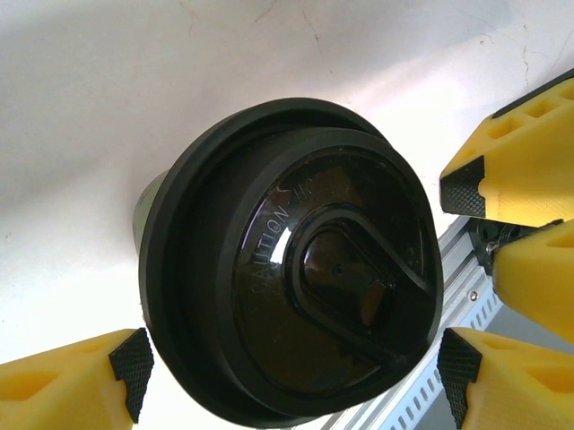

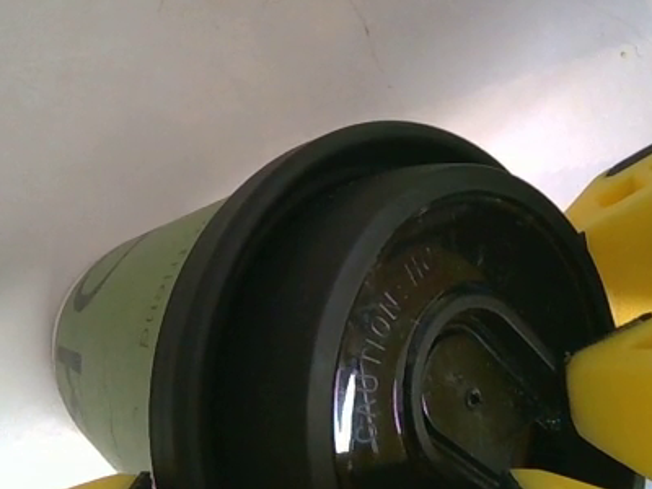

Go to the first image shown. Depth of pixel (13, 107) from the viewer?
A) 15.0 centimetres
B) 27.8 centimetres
A

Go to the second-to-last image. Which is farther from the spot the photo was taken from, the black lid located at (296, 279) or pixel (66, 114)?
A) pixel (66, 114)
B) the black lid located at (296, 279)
A

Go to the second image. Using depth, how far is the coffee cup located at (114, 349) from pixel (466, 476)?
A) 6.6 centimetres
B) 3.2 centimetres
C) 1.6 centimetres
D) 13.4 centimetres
A

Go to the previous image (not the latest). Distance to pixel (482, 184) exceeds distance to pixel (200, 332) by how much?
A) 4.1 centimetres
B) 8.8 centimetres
A

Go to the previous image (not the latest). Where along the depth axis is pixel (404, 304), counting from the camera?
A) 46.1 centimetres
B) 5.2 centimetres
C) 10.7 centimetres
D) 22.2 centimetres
C

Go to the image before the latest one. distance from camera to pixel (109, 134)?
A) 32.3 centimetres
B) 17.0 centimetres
B

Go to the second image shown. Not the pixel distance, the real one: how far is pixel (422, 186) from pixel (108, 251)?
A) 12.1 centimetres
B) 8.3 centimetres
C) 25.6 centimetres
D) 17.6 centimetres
A

